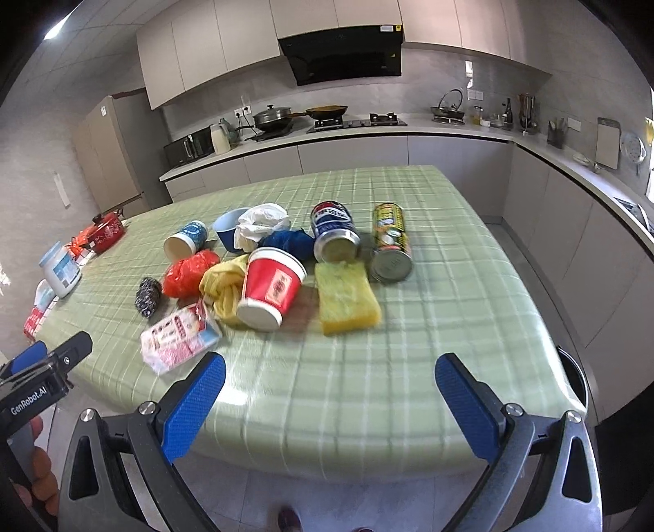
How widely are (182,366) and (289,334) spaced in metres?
0.142

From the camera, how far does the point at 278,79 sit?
1.592m

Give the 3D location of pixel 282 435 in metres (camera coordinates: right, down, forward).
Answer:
(-0.041, 0.137, 0.191)

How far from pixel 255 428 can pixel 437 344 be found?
0.196m

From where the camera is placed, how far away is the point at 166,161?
191.6cm

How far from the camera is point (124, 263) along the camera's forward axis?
508 millimetres

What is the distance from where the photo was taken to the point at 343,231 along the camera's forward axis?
12.08 inches

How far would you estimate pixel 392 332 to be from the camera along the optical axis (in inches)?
10.06

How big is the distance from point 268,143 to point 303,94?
638mm

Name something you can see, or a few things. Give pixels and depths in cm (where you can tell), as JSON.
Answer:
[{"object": "yellow sponge", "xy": [348, 297], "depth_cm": 27.2}, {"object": "bin", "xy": [572, 377]}]

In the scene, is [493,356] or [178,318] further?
[178,318]

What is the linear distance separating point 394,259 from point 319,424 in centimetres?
19.5

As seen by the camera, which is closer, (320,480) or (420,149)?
(320,480)

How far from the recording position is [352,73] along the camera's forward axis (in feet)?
4.875

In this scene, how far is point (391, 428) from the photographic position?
18.2 centimetres

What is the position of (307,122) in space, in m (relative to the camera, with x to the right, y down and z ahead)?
(-0.179, -1.376, 1.852)

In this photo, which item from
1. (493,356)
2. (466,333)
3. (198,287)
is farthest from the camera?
(198,287)

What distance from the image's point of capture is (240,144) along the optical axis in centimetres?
179.1
